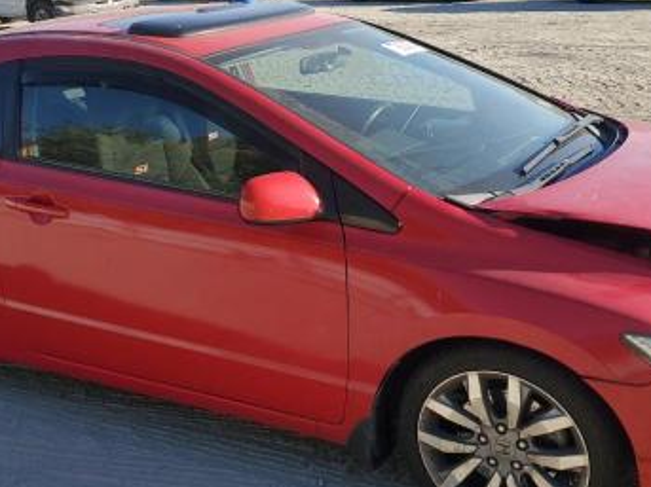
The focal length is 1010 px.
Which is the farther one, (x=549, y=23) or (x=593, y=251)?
(x=549, y=23)

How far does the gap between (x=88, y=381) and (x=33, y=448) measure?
0.35 m

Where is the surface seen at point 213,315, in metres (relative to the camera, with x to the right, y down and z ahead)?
(-0.38, 0.25, 3.44)

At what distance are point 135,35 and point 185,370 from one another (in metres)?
1.27

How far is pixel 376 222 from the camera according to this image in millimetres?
3140

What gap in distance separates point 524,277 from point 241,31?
161 centimetres

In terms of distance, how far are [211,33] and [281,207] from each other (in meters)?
1.03

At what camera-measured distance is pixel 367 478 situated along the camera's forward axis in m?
3.60

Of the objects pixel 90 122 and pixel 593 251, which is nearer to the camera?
pixel 593 251

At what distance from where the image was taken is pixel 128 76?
368 cm

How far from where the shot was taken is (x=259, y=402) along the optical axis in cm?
346

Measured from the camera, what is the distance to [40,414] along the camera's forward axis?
4.13 meters

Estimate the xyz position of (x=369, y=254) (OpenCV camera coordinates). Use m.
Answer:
(0.13, 0.04, 3.12)

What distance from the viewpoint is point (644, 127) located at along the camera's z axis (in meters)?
4.28

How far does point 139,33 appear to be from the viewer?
3.80 m

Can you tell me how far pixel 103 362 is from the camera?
12.4 feet

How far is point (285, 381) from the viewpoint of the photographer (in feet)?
11.1

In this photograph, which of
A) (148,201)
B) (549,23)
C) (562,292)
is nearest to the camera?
(562,292)

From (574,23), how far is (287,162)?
52.1 ft

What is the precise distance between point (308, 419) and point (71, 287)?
1.04 metres

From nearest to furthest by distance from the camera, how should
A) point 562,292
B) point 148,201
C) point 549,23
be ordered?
point 562,292
point 148,201
point 549,23

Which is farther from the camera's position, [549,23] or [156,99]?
[549,23]

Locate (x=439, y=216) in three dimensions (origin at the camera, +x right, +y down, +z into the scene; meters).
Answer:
(0.35, -0.08, 3.10)
